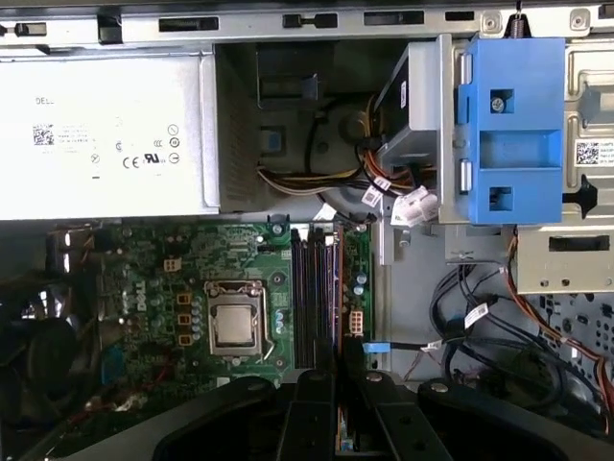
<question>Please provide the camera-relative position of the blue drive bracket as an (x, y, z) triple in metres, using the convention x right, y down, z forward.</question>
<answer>(0.092, -0.059, 0.168)</answer>
